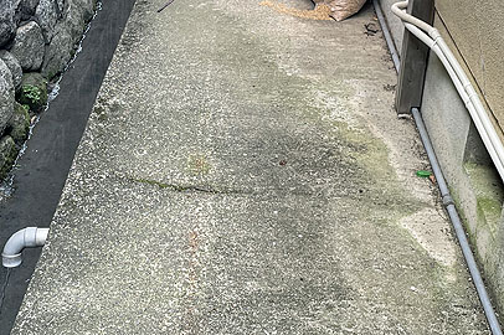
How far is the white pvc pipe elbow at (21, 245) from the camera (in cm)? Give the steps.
Opposite edges: (1, 263), (47, 227)
Actual span ≈ 25.2 cm
Apparent span = sqrt((47 - 1)^2 + (263 - 227)^2) = 58 px
Focal length ≈ 850 px
Distance = focal length * actual span / apparent span = 850 * 25.2 / 58 = 369.3 cm
